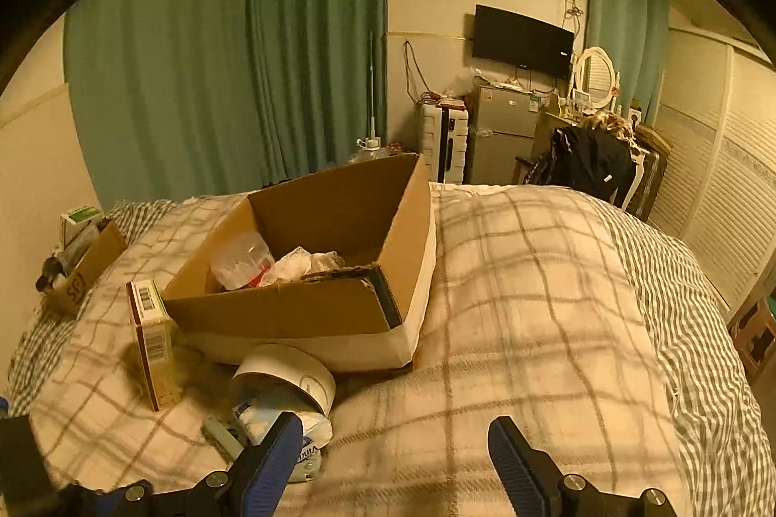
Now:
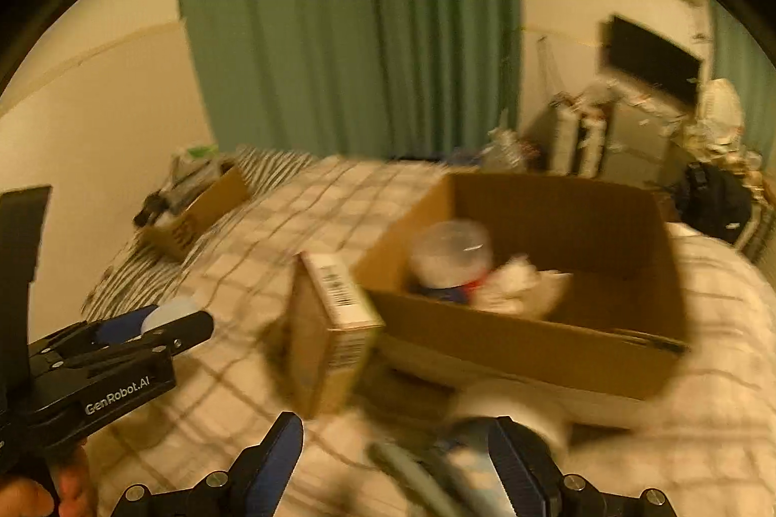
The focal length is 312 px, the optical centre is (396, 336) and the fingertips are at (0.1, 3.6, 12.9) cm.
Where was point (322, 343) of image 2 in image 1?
[140, 343]
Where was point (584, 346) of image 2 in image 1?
[299, 296]
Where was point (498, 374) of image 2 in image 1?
[263, 341]
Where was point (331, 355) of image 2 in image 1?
[144, 350]
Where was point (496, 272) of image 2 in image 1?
[274, 264]
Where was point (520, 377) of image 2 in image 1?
[278, 340]
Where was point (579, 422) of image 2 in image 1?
[336, 369]
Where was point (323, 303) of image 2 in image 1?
[135, 313]
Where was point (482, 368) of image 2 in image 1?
[252, 340]
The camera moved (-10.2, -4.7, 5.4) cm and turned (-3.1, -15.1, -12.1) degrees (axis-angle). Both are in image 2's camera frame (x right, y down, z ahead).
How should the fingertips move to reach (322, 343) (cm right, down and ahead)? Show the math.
Same point in image 1: (140, 343)
Lens distortion: too large to triangulate
Depth ≈ 17.4 cm
Right of the camera = (x - centre x) · depth / focal length = (322 - 396) · 17.4 / 312 = -4.1 cm
Down from the camera = (y - centre y) · depth / focal length = (343 - 336) · 17.4 / 312 = 0.4 cm
Offset = (right, down, depth) - fingertips = (-4.1, 0.4, 17.4) - (0.1, 3.6, 12.9) = (-4.2, -3.2, 4.5) cm
Between the fingers? no
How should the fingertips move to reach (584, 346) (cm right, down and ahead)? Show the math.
Same point in image 1: (299, 296)
Lens distortion: too large to triangulate
Depth ≈ 13.2 cm
Right of the camera ≈ 9.2 cm
Down from the camera ≈ 0.5 cm
Offset = (right, down, depth) - fingertips = (9.2, 0.5, 13.2) - (0.1, 3.6, 12.9) = (9.1, -3.1, 0.3) cm
Between the fingers? no
